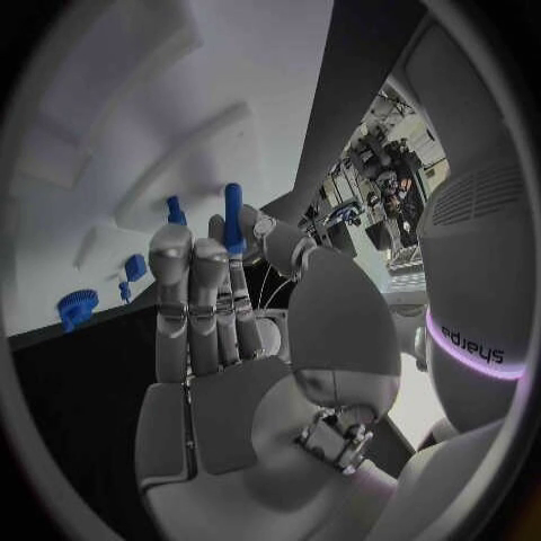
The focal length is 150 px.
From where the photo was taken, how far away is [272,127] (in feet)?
0.306

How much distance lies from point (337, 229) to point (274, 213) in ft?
4.132

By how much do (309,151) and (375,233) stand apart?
320.3cm

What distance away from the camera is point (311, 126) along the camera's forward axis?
11.2cm

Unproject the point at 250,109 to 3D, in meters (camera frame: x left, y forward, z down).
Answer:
(0.010, 0.072, -0.077)

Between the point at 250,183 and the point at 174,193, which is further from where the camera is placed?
the point at 250,183

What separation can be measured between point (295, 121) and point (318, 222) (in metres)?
1.164

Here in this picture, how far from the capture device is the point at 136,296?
0.822ft

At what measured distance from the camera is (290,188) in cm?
21.4

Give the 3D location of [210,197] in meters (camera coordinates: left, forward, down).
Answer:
(0.053, 0.129, -0.053)

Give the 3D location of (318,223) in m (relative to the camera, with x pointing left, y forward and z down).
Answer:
(-0.426, 1.177, -0.295)

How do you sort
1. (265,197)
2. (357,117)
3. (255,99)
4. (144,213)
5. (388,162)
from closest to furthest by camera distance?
(255,99) < (144,213) < (357,117) < (265,197) < (388,162)

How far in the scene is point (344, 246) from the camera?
1315 mm

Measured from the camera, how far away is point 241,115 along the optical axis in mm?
72

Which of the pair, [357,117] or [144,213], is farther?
[357,117]

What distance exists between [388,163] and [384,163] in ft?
0.193

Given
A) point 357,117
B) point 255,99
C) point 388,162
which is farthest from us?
point 388,162

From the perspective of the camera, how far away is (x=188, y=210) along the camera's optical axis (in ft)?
0.409

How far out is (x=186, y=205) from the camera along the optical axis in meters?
0.117

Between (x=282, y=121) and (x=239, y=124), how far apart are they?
1.38 inches

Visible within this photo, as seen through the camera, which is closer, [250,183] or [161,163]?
[161,163]

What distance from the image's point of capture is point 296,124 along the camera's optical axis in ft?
0.327

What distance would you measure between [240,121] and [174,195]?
64 mm
